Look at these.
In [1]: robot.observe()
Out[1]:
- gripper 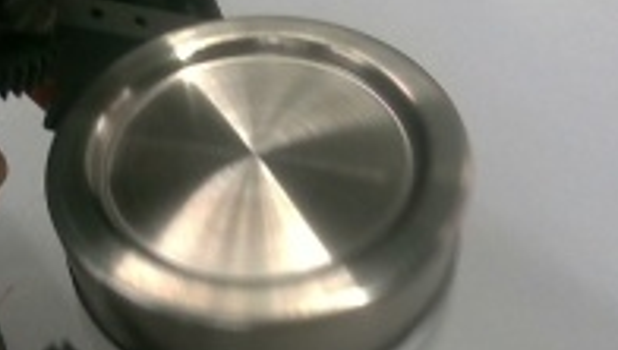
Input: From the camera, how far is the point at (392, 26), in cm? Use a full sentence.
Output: The camera's distance to the point at (392, 26) comes out to 38.6 cm.
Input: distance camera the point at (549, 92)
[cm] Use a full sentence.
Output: Looking through the camera, the point at (549, 92) is about 35.0 cm away.
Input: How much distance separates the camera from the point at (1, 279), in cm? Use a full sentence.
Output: Seen from the camera, the point at (1, 279) lies at a depth of 28.0 cm.
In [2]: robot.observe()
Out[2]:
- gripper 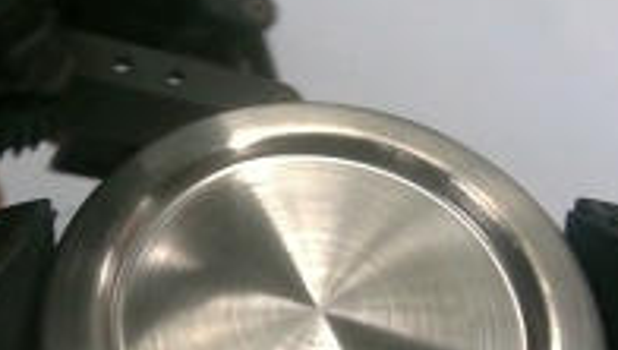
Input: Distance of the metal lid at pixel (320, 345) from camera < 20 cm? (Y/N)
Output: Y
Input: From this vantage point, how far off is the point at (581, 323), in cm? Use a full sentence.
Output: From the viewpoint of this photo, the point at (581, 323) is 8.0 cm away.
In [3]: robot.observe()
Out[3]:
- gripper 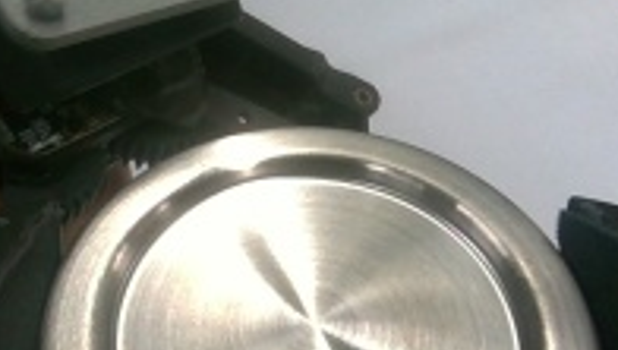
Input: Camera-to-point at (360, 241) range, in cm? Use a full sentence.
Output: Along the camera's viewing axis, the point at (360, 241) is 8.5 cm out.
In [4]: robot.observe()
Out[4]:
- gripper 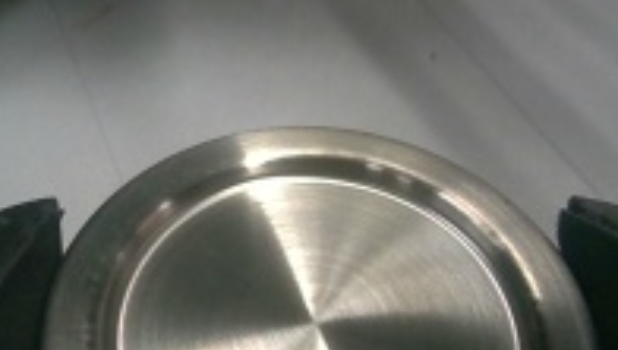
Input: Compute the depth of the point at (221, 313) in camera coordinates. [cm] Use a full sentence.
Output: The range from the camera to the point at (221, 313) is 7.9 cm.
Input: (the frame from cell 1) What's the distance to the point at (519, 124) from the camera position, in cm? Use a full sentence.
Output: The distance from the camera to the point at (519, 124) is 33.5 cm.
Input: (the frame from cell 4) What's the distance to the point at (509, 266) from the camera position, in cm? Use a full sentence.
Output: The camera's distance to the point at (509, 266) comes out to 8.4 cm.
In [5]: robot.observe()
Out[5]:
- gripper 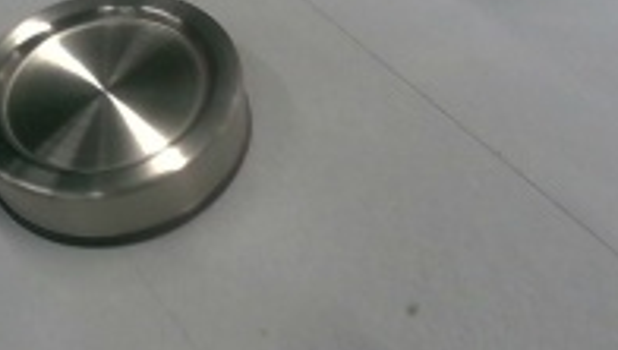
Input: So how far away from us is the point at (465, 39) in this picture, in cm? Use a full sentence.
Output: Relative to the camera, the point at (465, 39) sits at a depth of 20.9 cm.
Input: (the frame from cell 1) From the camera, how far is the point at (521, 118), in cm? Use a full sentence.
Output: The point at (521, 118) is at a depth of 33.8 cm.
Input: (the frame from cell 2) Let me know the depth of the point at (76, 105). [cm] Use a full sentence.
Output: From where the picture was taken, the point at (76, 105) is about 11.9 cm away.
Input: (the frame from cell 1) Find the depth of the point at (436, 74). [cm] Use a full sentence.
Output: The camera depth at the point at (436, 74) is 35.9 cm.
